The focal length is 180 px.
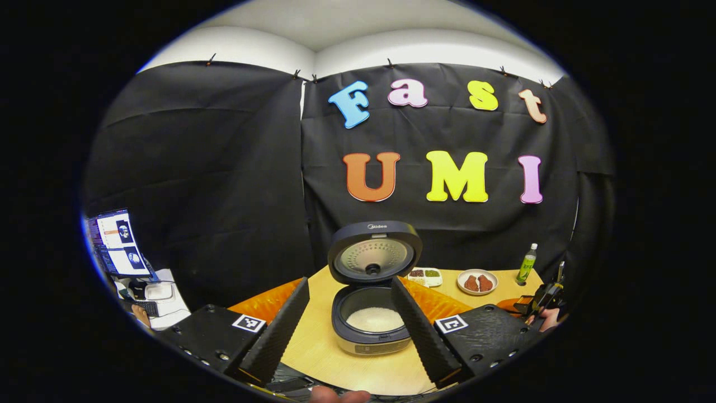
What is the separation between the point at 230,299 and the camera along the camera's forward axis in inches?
26.35

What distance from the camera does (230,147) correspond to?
2.218 feet

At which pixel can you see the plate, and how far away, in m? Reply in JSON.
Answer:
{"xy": [477, 281], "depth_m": 0.530}

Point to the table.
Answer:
(318, 347)

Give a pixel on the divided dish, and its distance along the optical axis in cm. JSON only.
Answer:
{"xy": [425, 276], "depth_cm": 64.6}

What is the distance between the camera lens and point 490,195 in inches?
28.72

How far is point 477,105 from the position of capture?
0.645 metres

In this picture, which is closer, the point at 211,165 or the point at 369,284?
the point at 369,284

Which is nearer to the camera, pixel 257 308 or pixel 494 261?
pixel 257 308

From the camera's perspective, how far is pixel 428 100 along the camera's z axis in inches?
29.48

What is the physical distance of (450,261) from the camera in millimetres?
836

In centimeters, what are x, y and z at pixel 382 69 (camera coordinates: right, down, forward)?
(16.4, -93.1, 79.2)

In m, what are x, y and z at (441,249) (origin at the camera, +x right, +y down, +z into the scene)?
(0.457, 0.281, 0.847)

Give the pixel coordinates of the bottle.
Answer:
(526,263)

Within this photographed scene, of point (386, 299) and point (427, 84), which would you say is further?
point (427, 84)

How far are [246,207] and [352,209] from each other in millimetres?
582

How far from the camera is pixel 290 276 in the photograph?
3.266 feet

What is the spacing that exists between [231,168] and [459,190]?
1.138 metres

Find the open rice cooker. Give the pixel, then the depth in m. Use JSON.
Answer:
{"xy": [372, 296], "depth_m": 0.431}

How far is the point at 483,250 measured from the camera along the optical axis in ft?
2.458

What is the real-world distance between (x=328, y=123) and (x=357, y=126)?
0.194m

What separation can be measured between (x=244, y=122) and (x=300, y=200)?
623 millimetres
